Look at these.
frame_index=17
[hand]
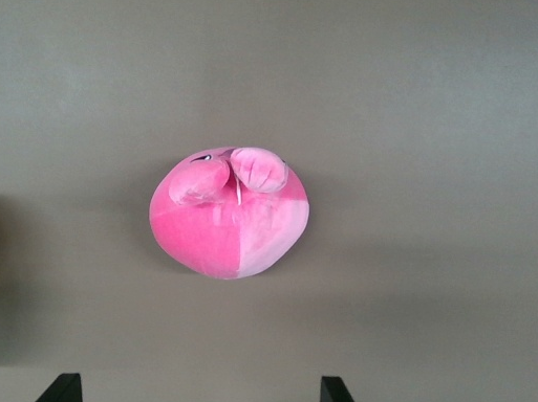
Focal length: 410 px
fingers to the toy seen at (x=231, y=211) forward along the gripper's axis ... 24.3 cm.
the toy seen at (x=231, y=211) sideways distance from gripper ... Right: 1.2 cm.
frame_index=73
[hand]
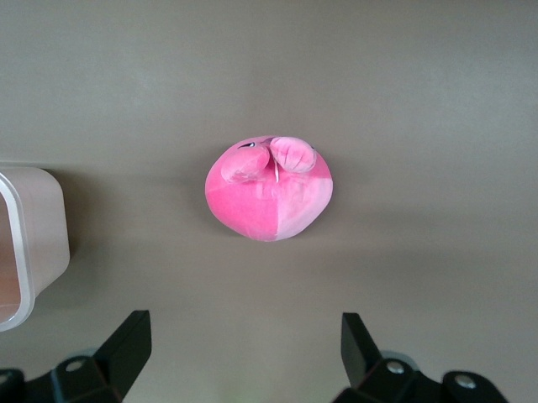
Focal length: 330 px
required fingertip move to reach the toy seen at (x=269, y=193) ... Right: 1.1 cm, up: 4.3 cm and forward: 24.5 cm.
